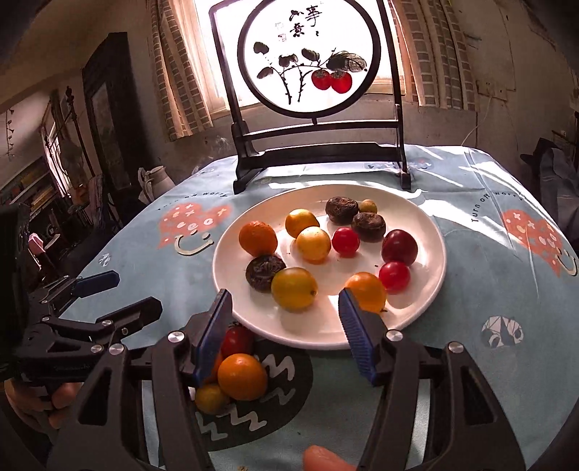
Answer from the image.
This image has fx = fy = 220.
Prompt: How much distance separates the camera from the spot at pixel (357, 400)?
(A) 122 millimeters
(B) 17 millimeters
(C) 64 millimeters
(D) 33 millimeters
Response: A

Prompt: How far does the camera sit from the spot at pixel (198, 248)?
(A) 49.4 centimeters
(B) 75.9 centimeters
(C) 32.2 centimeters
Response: C

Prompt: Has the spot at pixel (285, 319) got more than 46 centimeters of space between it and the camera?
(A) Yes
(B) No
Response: B

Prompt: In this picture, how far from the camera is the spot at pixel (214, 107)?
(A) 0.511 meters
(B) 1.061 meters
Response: B

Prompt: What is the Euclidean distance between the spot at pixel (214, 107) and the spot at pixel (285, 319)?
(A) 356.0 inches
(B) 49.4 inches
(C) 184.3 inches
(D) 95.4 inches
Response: B

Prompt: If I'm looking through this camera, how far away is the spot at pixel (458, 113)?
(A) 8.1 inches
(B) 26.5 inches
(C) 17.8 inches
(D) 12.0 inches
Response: B

